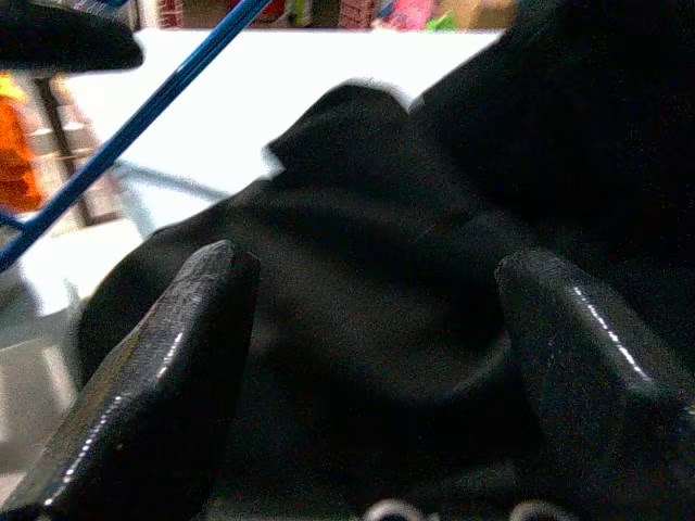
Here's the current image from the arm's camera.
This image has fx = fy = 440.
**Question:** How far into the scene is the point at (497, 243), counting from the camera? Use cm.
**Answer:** approx. 11.2 centimetres

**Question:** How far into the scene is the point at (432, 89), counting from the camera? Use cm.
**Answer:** approx. 15.5 centimetres

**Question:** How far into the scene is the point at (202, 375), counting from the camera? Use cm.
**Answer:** approx. 6.5 centimetres

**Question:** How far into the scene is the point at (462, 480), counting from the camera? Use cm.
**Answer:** approx. 9.8 centimetres

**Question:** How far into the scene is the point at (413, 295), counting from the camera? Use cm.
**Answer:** approx. 12.0 centimetres

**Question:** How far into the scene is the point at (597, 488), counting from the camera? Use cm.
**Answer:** approx. 6.1 centimetres

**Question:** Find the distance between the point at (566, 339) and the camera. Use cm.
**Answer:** approx. 7.3 centimetres

